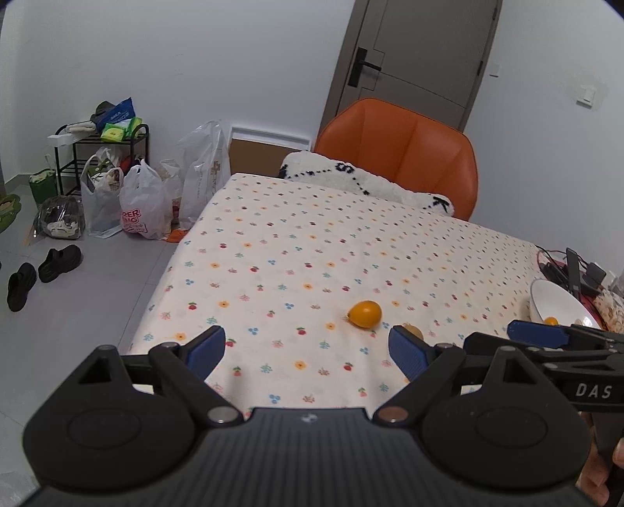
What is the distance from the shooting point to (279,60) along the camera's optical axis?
1.267 m

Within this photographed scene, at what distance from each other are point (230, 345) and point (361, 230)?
0.242m

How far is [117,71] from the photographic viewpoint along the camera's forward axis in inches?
44.97

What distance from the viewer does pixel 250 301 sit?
235 millimetres

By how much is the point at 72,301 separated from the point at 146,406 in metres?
1.313

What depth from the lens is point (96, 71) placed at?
1.100 m

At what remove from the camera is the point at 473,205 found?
678 mm

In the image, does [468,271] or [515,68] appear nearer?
[468,271]

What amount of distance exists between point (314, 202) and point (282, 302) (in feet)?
0.687

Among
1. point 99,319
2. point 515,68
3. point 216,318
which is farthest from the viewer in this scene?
point 515,68

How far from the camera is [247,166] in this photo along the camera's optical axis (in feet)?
5.029

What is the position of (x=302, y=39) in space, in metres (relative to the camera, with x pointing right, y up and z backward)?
(-0.033, 1.160, -1.199)

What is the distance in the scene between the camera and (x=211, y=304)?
0.221 meters

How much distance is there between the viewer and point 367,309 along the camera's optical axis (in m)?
0.234

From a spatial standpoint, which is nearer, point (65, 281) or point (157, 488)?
point (157, 488)

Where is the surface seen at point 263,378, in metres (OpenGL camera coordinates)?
(-0.030, -0.079, -0.182)

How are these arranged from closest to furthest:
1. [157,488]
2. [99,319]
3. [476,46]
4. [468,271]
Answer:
[157,488], [468,271], [99,319], [476,46]

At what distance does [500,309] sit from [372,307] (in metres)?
0.210

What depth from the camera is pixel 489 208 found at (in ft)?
4.258

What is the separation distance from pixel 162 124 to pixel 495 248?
170.8cm

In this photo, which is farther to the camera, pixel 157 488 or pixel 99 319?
pixel 99 319

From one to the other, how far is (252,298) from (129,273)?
118.8cm

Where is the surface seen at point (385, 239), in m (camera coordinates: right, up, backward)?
(0.103, 0.028, -0.375)
